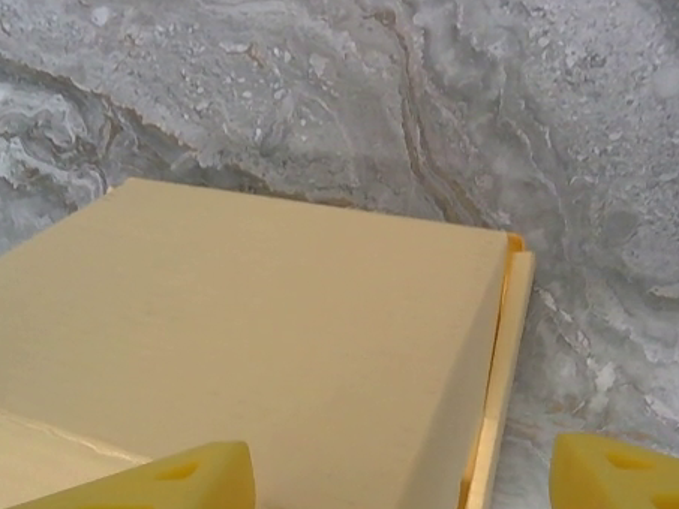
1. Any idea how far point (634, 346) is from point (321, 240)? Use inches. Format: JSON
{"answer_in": 4.3}
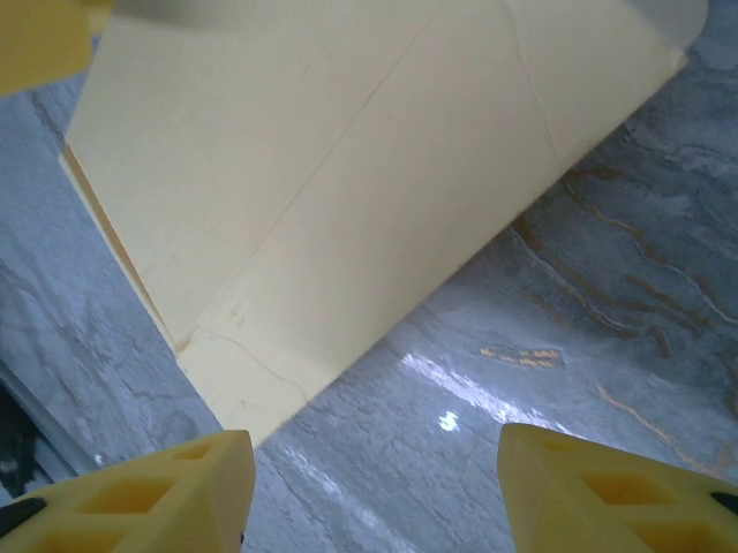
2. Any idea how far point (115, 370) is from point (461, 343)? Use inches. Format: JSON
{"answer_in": 8.4}
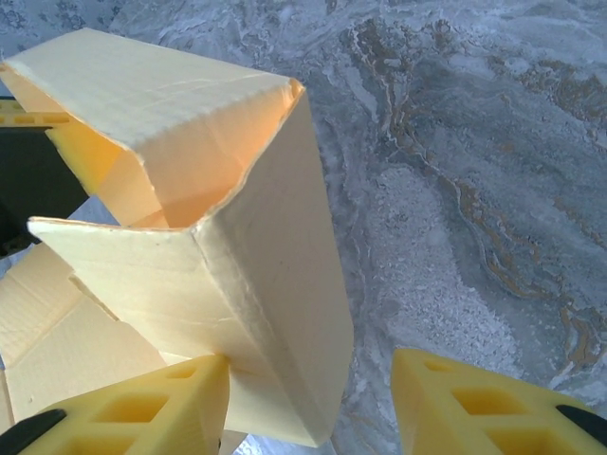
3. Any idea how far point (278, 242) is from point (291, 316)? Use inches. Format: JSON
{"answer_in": 0.7}
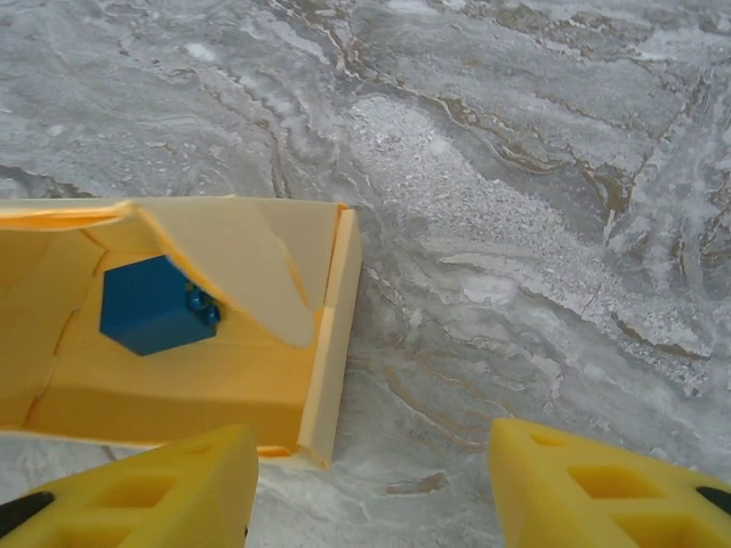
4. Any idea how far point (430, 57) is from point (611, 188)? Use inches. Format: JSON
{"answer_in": 5.7}
